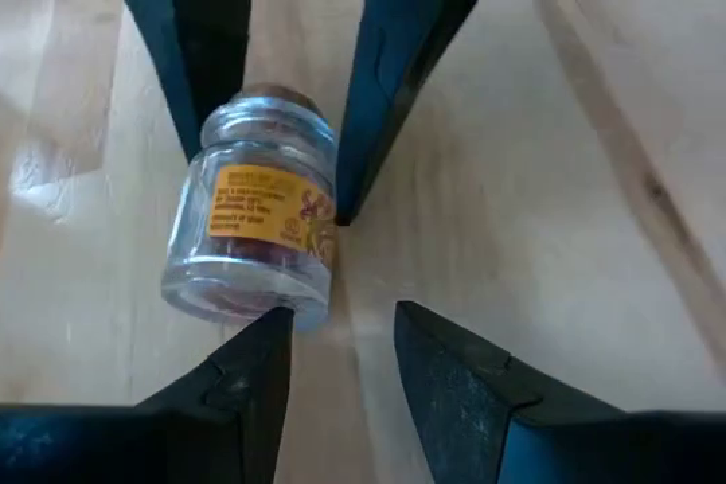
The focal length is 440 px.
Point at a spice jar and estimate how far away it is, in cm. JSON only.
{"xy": [256, 234], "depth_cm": 9.6}
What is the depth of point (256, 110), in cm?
11.2
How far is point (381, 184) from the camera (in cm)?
13.7
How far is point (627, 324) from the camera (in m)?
0.103
